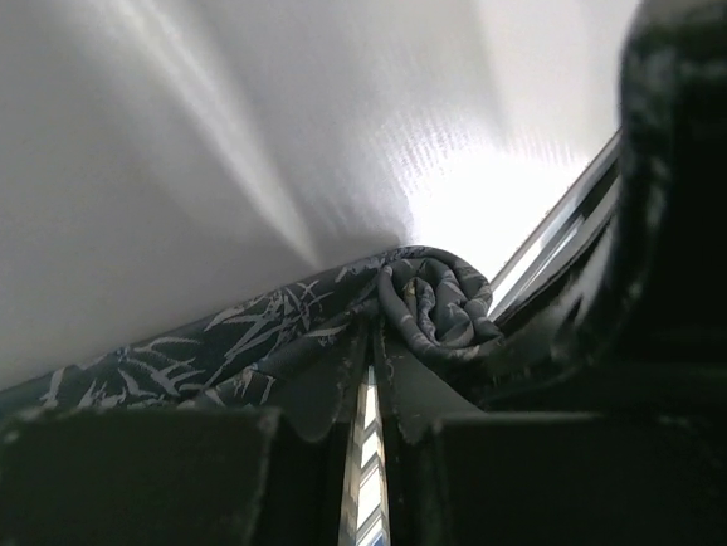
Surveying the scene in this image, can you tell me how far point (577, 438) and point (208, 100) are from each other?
93 mm

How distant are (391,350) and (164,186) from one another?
0.06m

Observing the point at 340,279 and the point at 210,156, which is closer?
the point at 210,156

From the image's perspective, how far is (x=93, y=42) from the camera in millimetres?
82

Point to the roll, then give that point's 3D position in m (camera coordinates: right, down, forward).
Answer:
(439, 297), at (0.022, 0.007, 0.138)

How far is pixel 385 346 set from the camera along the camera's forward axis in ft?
0.39

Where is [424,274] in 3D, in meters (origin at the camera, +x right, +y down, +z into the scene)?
(0.018, 0.000, 0.143)

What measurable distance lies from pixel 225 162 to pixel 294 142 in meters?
0.02

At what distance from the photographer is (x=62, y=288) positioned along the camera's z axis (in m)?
0.09

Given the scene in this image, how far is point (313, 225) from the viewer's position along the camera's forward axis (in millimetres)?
126

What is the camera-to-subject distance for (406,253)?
146 millimetres

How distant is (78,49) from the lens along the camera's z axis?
8.1 cm

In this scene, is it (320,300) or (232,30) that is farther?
(320,300)

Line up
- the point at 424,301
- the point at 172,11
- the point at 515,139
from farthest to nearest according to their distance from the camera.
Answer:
1. the point at 515,139
2. the point at 424,301
3. the point at 172,11

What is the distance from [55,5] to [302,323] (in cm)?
7.8

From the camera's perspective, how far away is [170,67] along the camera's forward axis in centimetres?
9.1

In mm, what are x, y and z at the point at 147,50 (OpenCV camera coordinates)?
(-39, -41, 88)

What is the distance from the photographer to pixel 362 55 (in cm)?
11.7
